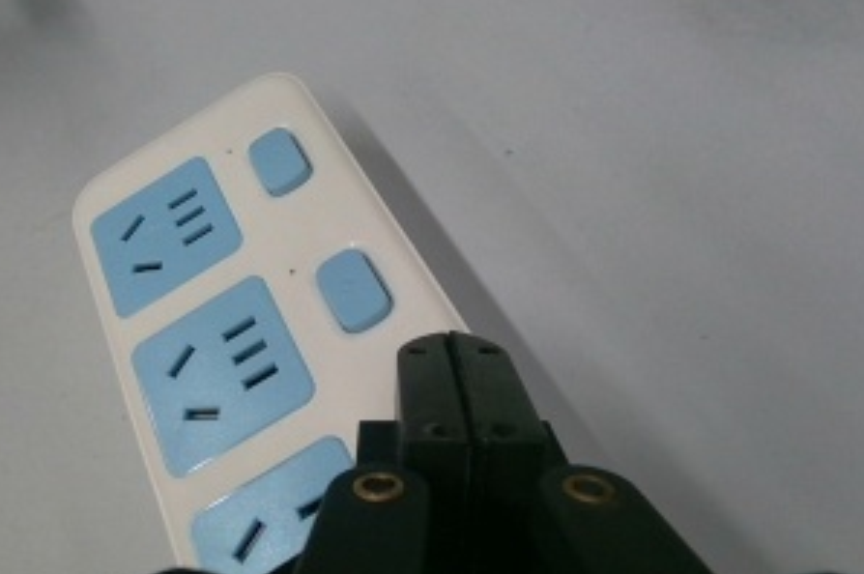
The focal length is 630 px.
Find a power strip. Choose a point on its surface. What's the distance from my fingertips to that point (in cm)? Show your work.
Where the fingertips would meet: at (431, 375), depth: about 11.2 cm
Power strip: at (265, 288), depth: about 13.6 cm
Ahead = object depth - fingertip depth = 13.6 - 11.2 = 2.4 cm
Right of the fingertips: about -3.4 cm
Down from the fingertips: about -1.7 cm
Straight-line distance = sqrt(ahead^2 + right^2 + down^2) = sqrt(2.4^2 + (-3.4)^2 + (-1.7)^2) = 4.5 cm
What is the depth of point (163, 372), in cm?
13.5
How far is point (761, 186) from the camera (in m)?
0.15
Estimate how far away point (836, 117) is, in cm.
14.7
